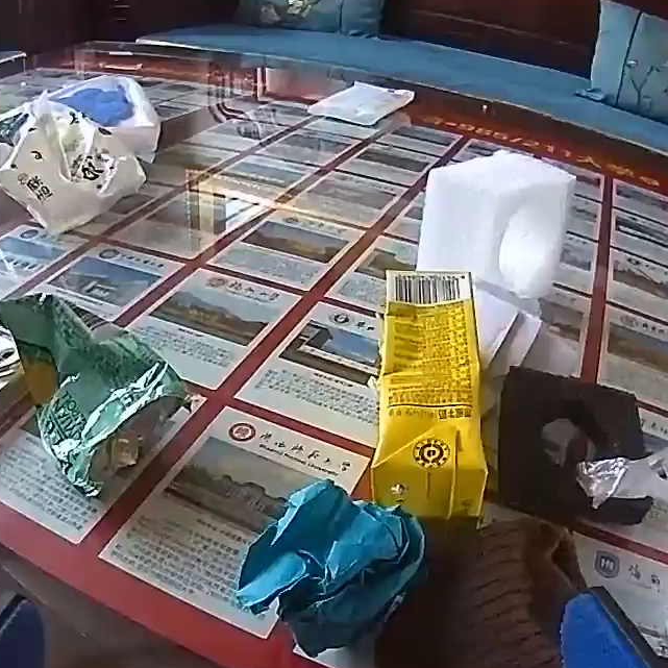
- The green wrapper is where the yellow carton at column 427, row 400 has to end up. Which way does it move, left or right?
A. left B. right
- A.
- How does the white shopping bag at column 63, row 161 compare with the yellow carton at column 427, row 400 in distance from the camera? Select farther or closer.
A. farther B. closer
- A.
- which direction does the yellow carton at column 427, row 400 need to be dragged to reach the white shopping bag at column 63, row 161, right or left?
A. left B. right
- A.
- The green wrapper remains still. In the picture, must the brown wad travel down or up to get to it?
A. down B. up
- B.
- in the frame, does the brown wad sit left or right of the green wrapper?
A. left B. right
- B.
